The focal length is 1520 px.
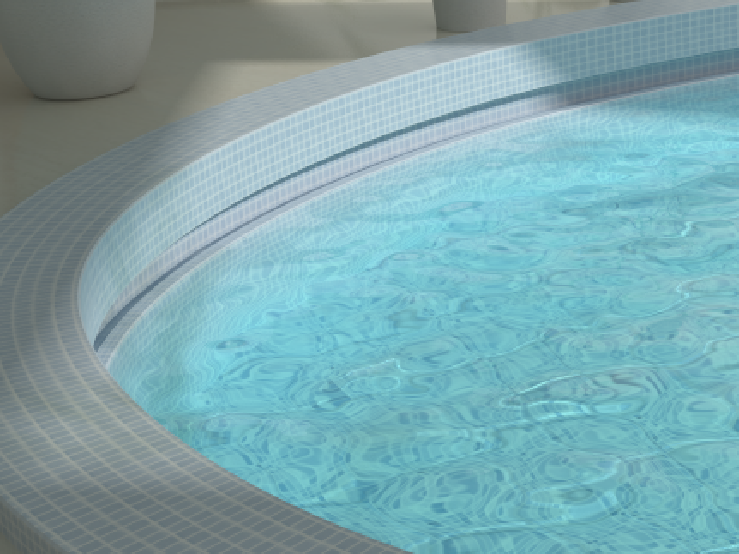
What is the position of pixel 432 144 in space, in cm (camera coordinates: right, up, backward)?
(25, 52, -601)

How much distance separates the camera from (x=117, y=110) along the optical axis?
584cm

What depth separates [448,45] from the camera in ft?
20.3

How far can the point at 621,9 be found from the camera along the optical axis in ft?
21.9

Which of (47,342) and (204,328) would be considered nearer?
(47,342)

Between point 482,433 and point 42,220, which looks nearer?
point 482,433

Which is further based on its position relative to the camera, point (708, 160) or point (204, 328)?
point (708, 160)

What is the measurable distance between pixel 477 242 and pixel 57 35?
6.39ft

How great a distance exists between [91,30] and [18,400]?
9.44ft

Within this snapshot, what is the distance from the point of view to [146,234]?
455 cm

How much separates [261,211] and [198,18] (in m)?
2.40

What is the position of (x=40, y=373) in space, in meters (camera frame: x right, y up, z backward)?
(-0.70, -0.20, -3.36)

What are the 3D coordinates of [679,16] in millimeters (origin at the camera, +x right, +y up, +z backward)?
(1358, 1140, -6521)

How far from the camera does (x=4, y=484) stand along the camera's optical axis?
2899 mm

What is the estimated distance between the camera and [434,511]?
11.0 feet

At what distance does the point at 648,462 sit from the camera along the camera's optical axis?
136 inches

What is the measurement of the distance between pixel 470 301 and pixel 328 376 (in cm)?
61

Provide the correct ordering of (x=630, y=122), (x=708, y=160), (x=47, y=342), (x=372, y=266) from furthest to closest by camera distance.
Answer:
1. (x=630, y=122)
2. (x=708, y=160)
3. (x=372, y=266)
4. (x=47, y=342)

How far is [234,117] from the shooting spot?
5.31 meters

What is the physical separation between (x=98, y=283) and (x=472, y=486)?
1.27 metres

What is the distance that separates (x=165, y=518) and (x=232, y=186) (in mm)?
2428

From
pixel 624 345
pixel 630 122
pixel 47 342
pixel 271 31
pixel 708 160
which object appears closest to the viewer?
pixel 47 342

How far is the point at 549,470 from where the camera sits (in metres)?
3.47
